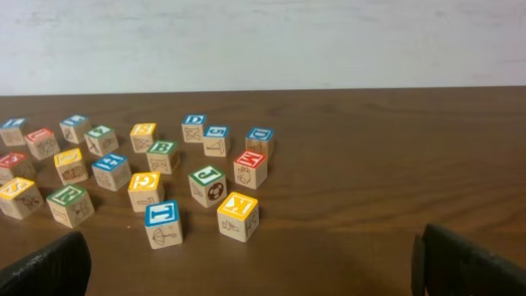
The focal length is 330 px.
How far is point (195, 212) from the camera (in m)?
0.346
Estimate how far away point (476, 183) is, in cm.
36.6
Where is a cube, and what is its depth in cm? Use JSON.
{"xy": [238, 213], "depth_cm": 30.0}
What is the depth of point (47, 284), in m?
0.072
